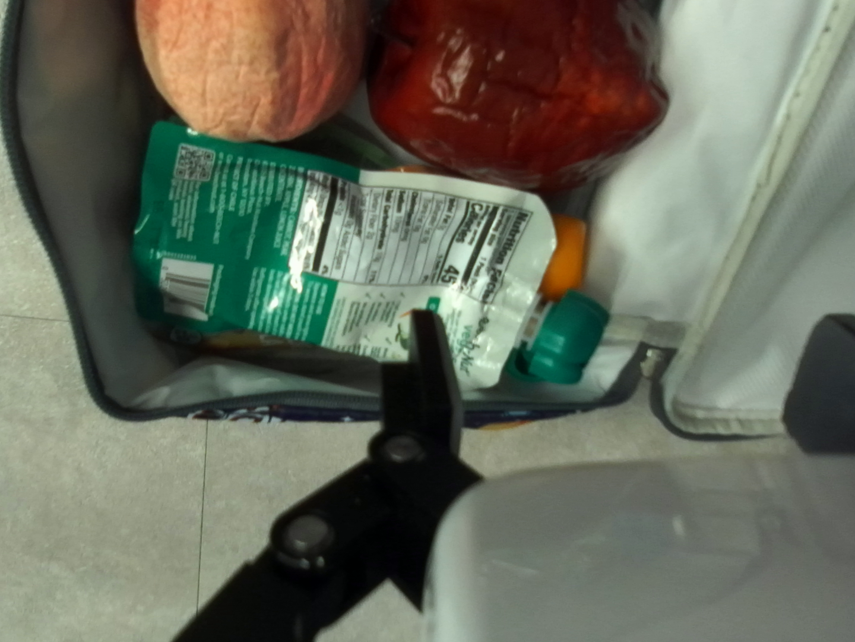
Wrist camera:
Q: How long is the teal cap at (548, 362) from one end to the other?
A: Around 3.2cm.
Q: I'd like to know the width of the teal cap at (548, 362).
A: Around 1.8cm.
Q: Could you estimate how far the teal cap at (548, 362) is from the camera?
A: Around 20.6cm.
